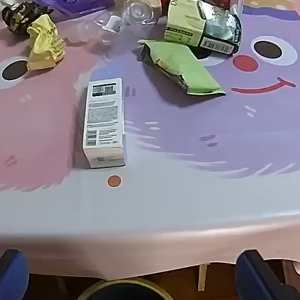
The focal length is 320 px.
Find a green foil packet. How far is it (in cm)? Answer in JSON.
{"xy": [180, 69], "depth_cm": 32.9}
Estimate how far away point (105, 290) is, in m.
0.666
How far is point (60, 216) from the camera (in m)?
0.284
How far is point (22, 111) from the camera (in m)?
0.362
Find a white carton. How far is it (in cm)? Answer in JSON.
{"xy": [104, 121], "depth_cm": 29.9}
